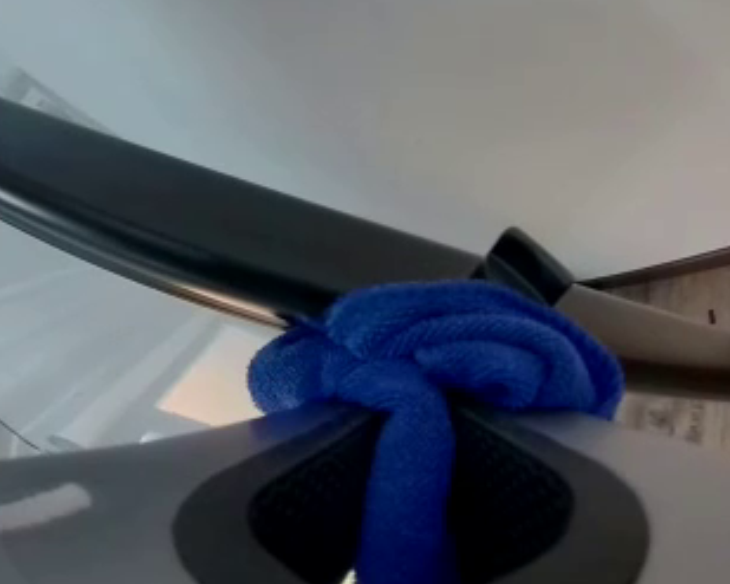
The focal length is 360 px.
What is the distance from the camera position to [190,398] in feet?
6.43

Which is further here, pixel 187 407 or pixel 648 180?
pixel 187 407

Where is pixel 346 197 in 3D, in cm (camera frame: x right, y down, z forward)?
(-4.8, -22.2, 83.4)

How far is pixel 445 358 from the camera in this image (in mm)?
100

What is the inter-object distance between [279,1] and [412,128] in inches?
10.65

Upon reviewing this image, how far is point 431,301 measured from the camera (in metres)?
0.10

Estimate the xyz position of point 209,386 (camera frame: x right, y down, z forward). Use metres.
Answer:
(-0.895, 0.559, 2.058)

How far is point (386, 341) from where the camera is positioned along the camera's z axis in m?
0.10

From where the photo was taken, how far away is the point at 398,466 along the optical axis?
10.0 centimetres

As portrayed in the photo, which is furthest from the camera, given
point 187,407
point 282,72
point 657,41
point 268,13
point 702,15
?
point 187,407

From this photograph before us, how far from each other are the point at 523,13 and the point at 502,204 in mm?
412

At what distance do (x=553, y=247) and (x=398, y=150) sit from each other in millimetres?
444

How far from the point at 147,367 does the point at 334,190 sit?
1.67m

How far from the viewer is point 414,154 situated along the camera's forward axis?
0.58 metres

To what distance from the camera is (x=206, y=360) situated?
2.16 meters

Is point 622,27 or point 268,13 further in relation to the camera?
point 268,13

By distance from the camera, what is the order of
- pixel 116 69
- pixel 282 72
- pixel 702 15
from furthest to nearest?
1. pixel 116 69
2. pixel 282 72
3. pixel 702 15

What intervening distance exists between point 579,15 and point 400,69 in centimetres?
23.5

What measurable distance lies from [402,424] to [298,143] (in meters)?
0.67

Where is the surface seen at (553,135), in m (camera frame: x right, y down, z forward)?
(0.267, -0.215, 0.428)

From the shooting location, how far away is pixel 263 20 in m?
0.39

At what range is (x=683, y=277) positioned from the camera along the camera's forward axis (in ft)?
2.20

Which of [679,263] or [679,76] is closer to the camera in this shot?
[679,76]
